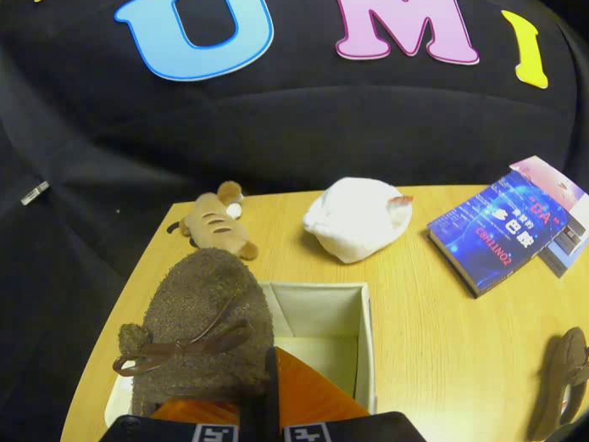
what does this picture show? a gripper over a wooden table with a fuzzy brown item, a pale box, soft toy-like things and a blue book, in front of a black cloth with colourful letters.
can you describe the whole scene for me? a gripper with orange fingers is reaching over a light wooden table, with a fuzzy dark brown item in front of it above a pale open box. a tan plush toy, a white soft item and a blue book are also on the table. behind it hangs a black cloth with big colourful letters on it.
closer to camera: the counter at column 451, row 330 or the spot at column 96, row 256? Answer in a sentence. The counter at column 451, row 330 is closer to the camera.
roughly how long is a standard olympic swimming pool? 50 metres
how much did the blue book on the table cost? can't tell from the photo
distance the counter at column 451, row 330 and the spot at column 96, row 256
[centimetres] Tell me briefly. roughly 91.3 cm
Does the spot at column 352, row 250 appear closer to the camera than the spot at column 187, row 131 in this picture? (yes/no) yes
